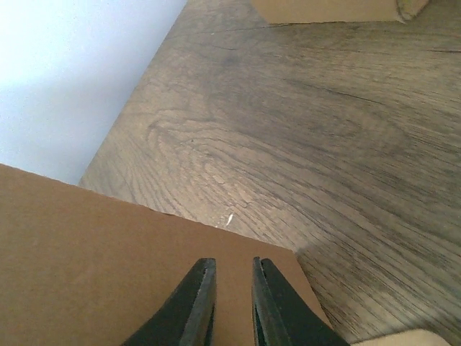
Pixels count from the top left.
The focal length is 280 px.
Prompt: The gripper must shift which way to line up with the cardboard located at (276, 11), left or right?
1: left
2: right
Response: 2

Prompt: Give me the depth of the cardboard located at (276, 11).
1: 82.9 centimeters
2: 31.1 centimeters
3: 50.8 centimeters
Response: 2

